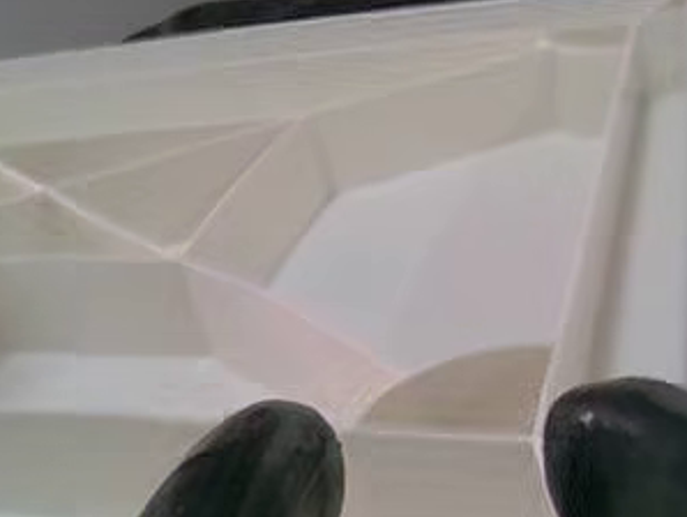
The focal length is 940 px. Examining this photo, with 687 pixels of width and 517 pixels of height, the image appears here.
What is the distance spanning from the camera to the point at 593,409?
0.086 meters

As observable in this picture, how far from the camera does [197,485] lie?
76 mm

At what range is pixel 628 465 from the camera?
0.257ft

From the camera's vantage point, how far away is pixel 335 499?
3.65 inches

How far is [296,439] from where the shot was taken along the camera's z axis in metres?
0.087
